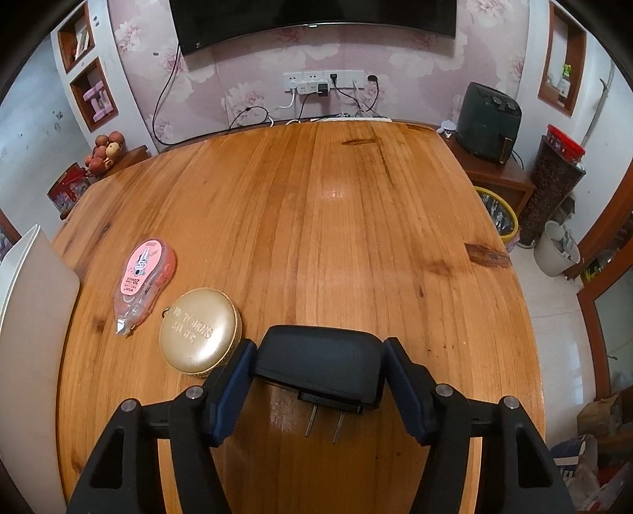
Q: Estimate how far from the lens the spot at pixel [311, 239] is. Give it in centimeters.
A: 17.1 centimeters or so.
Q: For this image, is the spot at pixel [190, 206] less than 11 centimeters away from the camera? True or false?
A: false
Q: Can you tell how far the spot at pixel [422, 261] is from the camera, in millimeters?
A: 156 millimeters.
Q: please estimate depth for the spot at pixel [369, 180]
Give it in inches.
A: 8.0 inches or so.
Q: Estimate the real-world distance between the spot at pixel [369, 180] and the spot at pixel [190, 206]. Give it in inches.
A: Best guess: 6.8 inches.
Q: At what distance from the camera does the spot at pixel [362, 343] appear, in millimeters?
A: Estimated at 100 millimeters.
